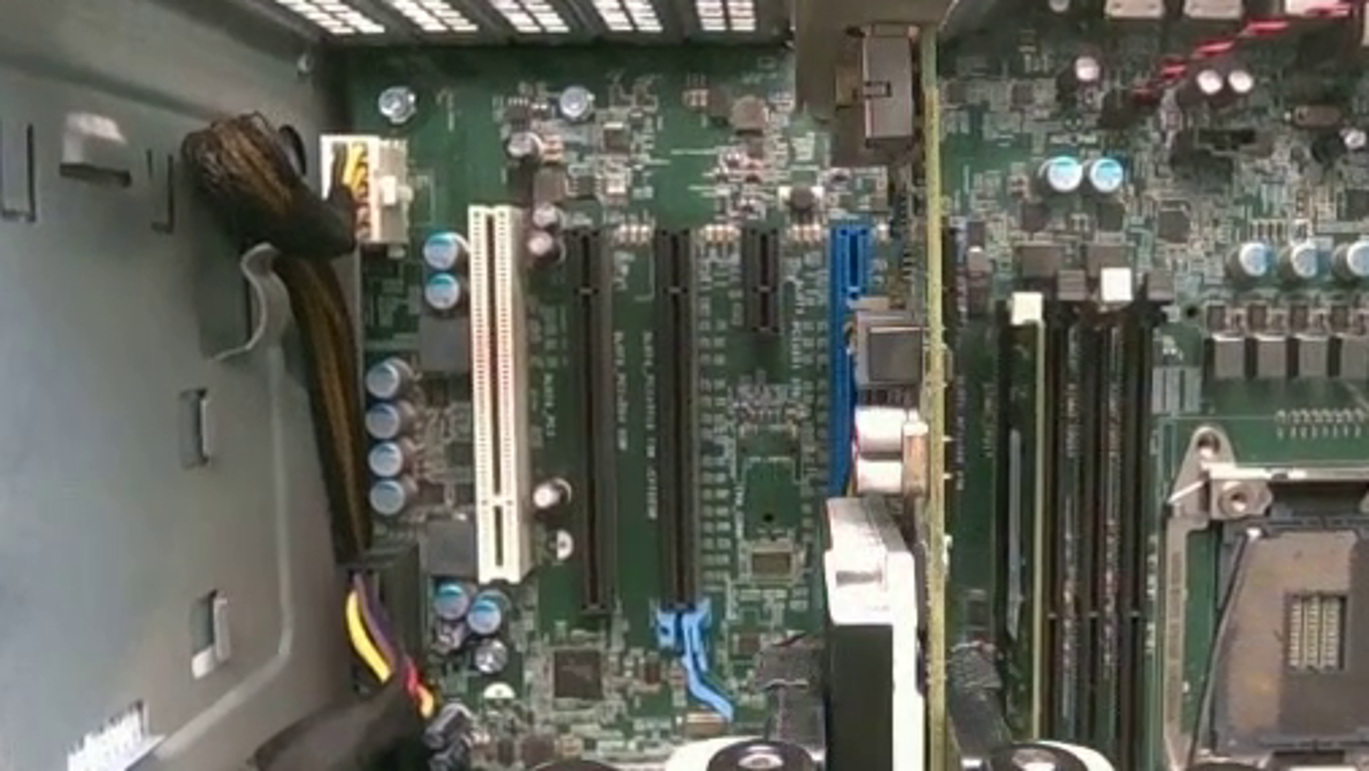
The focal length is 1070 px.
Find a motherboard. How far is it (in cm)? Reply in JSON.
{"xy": [1235, 288], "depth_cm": 25.9}
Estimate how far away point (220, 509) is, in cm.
20.3
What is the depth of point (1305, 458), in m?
0.262
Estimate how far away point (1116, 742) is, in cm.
26.3
